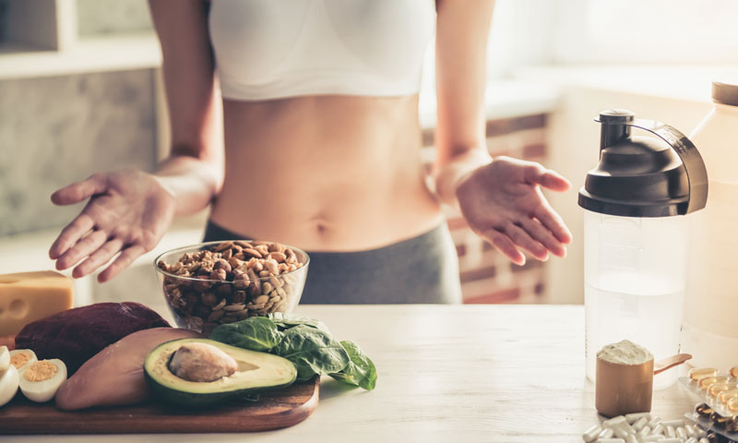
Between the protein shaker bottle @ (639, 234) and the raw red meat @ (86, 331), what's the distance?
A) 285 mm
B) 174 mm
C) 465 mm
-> C
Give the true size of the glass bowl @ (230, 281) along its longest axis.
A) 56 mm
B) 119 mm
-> B
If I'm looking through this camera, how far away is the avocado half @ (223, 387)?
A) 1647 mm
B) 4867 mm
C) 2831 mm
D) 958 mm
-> D
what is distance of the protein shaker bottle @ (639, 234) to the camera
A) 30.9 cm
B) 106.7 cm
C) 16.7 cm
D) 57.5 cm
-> B
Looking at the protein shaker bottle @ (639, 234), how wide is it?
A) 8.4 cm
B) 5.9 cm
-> A
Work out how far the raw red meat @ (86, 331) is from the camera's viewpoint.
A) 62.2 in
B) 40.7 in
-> B
